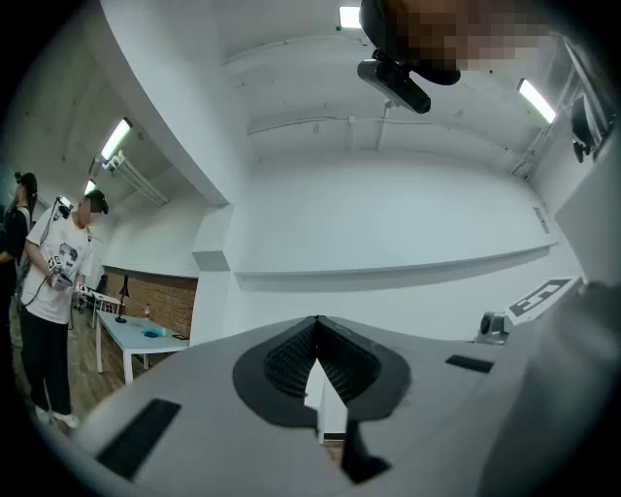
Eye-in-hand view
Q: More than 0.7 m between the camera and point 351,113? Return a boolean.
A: true
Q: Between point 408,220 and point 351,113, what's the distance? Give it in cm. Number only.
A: 134.2
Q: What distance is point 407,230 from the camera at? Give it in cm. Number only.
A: 110.2
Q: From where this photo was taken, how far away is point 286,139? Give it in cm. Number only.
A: 159.0
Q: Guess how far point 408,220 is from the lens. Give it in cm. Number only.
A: 113.8
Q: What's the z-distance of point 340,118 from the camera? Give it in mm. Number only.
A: 1345
